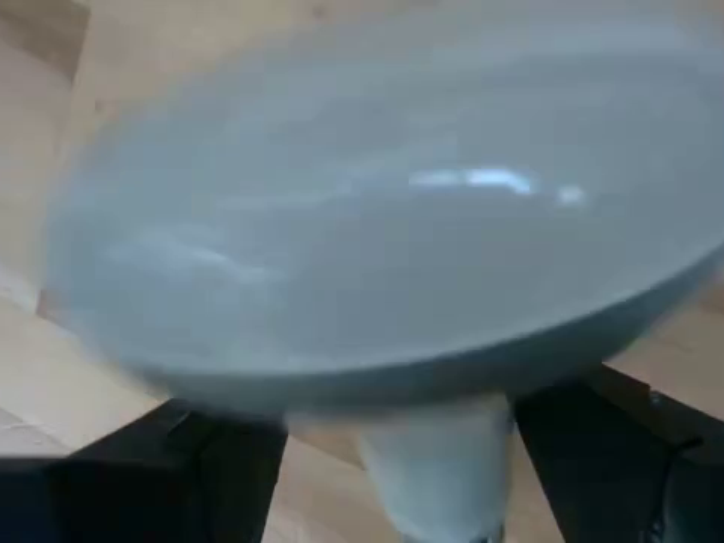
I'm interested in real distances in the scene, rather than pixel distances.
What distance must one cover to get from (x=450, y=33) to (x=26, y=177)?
0.393 ft

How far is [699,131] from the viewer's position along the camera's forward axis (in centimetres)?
10.7

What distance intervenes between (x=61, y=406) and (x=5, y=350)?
0.080ft

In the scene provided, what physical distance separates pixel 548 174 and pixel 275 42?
71 millimetres

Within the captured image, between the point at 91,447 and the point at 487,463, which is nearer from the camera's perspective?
the point at 91,447

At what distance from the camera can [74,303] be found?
14.6cm

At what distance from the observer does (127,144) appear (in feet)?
0.428

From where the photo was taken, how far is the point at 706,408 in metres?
0.116

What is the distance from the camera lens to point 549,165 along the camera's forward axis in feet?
0.368

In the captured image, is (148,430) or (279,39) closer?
(148,430)

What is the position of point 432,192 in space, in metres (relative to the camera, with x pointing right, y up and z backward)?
(0.017, 0.019, -0.117)

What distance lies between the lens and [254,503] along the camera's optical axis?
7.8cm

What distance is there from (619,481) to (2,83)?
168mm

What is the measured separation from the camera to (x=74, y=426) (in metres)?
0.154

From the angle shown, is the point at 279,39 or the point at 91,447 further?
the point at 279,39

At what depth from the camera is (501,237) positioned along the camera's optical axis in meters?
0.114

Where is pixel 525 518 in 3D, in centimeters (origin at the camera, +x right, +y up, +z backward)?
(4.4, -6.6, -13.2)
